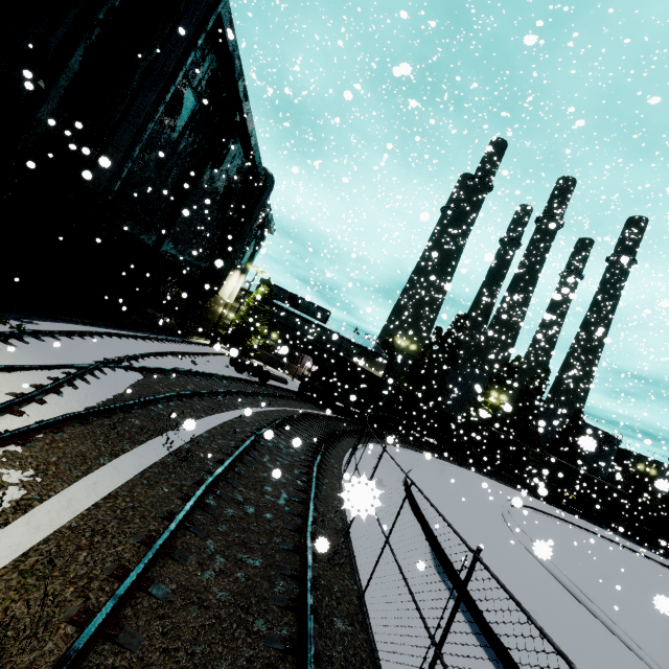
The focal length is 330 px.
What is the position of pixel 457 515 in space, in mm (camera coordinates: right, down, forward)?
(4848, 7159, 13203)

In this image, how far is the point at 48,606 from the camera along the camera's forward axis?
3.09m

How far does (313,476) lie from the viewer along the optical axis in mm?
9234

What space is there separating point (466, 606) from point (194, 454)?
6791 millimetres

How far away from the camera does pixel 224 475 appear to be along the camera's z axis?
280 inches

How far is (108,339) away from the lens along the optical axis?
14516 mm

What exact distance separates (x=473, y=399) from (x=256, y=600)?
49130mm

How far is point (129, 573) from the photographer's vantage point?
12.3ft

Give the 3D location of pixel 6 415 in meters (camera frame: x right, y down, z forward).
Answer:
(-5.40, 1.33, 5.51)

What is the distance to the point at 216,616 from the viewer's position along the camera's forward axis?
381 centimetres

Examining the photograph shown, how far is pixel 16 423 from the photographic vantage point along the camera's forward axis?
5434 millimetres

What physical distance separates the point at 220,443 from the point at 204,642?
5.84 metres

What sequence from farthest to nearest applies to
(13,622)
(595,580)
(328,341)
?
(328,341)
(595,580)
(13,622)

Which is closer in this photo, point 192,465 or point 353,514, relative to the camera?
point 353,514

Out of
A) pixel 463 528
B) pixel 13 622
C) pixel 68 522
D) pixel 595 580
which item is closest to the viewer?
pixel 13 622

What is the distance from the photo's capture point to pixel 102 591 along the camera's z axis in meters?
3.45

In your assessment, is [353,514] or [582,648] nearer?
[353,514]

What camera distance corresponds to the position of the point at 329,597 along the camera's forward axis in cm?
502

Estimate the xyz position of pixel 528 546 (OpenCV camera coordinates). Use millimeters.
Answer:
(7921, 8647, 13664)

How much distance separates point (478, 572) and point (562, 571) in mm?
6737

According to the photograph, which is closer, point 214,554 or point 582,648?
point 214,554

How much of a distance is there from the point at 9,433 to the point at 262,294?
115 feet

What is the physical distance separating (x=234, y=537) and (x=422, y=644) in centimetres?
336
